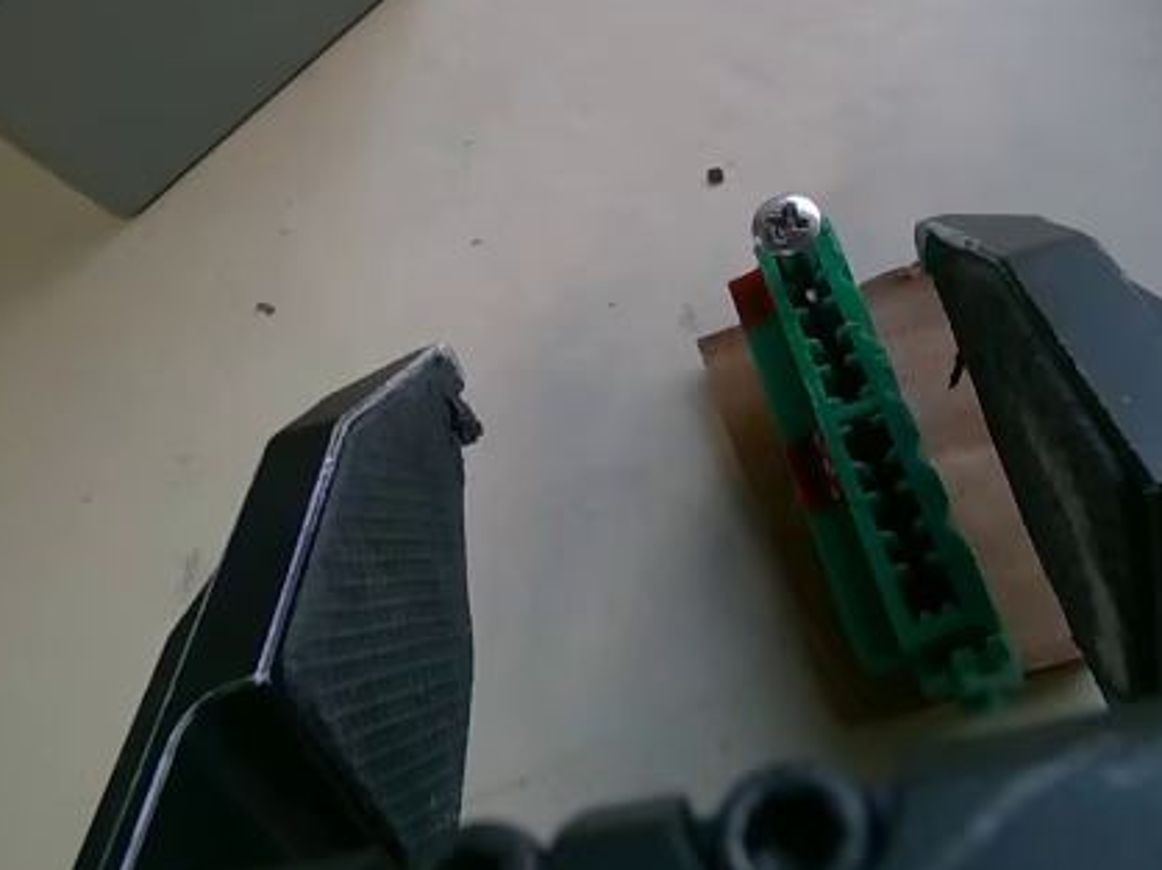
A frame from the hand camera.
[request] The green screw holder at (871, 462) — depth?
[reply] Around 10.8 centimeters.
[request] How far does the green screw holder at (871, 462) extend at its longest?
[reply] Around 5.4 centimeters.
